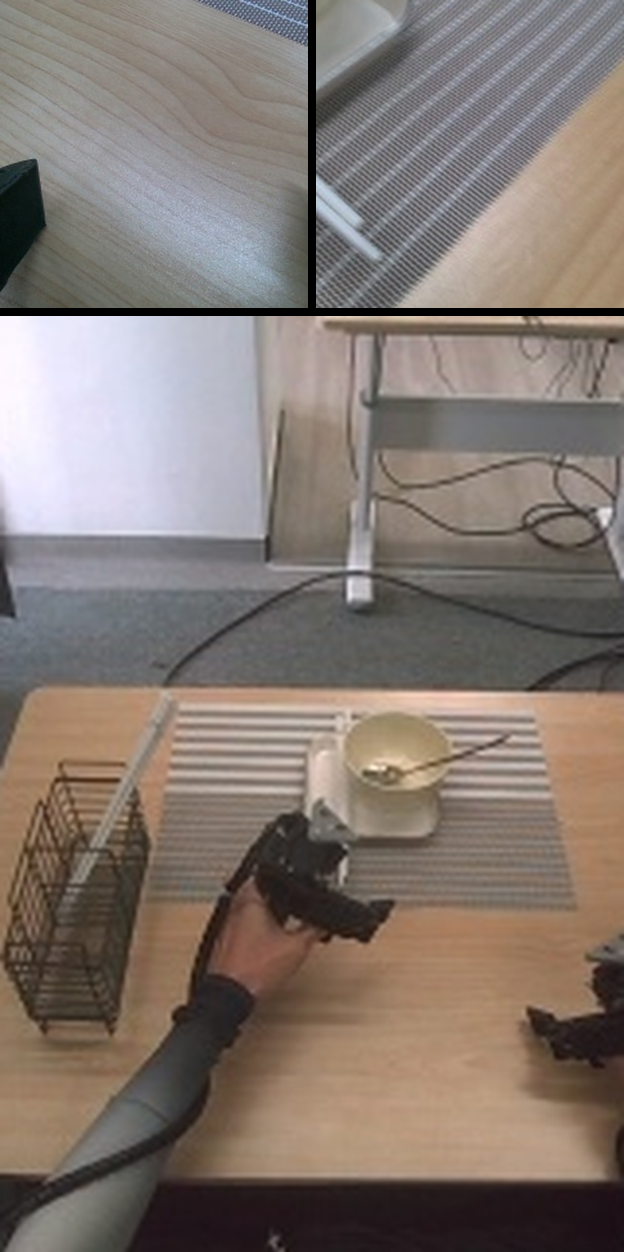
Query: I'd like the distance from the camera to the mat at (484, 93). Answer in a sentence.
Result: The camera is separated from the mat at (484, 93) by 7.8in.
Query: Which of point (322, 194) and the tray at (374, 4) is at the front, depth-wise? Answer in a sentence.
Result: Between point (322, 194) and the tray at (374, 4), the lens is nearest to point (322, 194).
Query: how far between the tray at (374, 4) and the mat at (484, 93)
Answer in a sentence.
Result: The tray at (374, 4) and the mat at (484, 93) are 3.0in apart.
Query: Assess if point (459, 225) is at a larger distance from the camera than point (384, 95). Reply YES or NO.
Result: NO
